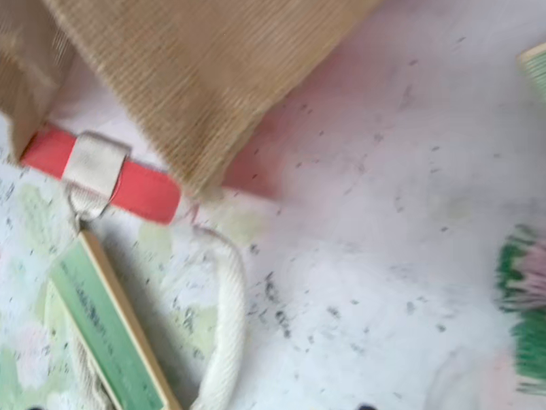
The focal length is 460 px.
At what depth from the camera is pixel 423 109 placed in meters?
0.234

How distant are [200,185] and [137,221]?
155mm

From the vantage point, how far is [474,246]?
0.221 metres

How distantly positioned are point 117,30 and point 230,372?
168mm

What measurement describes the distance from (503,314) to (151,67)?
17.7 cm

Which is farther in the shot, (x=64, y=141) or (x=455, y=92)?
(x=64, y=141)

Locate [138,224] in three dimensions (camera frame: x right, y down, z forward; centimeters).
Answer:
(-8.6, 1.1, 27.7)

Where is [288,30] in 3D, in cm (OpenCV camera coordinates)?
(0.4, -5.3, 14.8)

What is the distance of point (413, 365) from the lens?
22.3 centimetres

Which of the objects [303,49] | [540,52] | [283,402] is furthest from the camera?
[283,402]

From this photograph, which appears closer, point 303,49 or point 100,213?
point 303,49

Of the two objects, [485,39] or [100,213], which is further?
[100,213]

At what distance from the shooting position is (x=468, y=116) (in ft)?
0.749

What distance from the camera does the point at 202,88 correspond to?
0.440 feet

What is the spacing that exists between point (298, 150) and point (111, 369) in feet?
0.496

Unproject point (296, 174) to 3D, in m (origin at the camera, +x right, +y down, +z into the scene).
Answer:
(0.010, -0.016, 0.250)

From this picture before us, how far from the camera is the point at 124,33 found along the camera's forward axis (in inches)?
4.42

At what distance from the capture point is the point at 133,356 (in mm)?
242

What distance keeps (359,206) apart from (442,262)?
43 mm

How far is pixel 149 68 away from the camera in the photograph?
12.0cm

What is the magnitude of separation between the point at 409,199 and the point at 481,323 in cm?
5.6

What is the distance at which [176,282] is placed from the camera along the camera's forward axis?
0.264 m

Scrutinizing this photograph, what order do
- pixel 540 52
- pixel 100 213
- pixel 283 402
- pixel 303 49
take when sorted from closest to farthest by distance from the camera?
1. pixel 303 49
2. pixel 540 52
3. pixel 283 402
4. pixel 100 213
